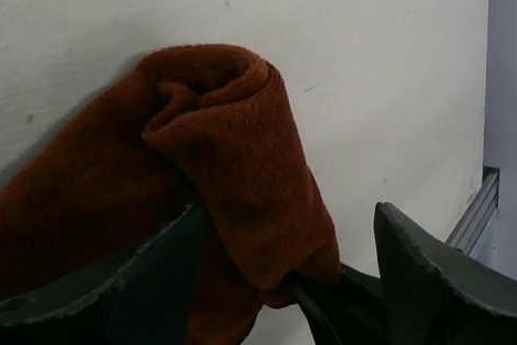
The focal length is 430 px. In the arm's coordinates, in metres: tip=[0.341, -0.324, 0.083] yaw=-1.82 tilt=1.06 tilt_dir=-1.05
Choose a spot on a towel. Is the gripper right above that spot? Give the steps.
Towel: at (229, 142)
Where the gripper would land: (239, 192)
Error right in the image ≈ -0.006 m
Error up in the image ≈ 0.020 m
Image right, in the arm's axes = (cos(yaw), sin(yaw)) = (cos(-1.82), sin(-1.82)) = (-0.247, -0.969)
Image up, in the arm's axes = (-sin(yaw), cos(yaw)) = (0.969, -0.247)
Move = error right * image right + error up * image up = -0.006 * (-0.247, -0.969) + 0.020 * (0.969, -0.247) = (0.021, 0.001) m
New position = tip + move = (0.341, -0.324) + (0.021, 0.001) = (0.362, -0.323) m
Distance to move = sqrt(0.021^2 + 0.001^2) = 0.021 m
Lined up (within 0.02 m)? 0.021 >= 0.02, so no
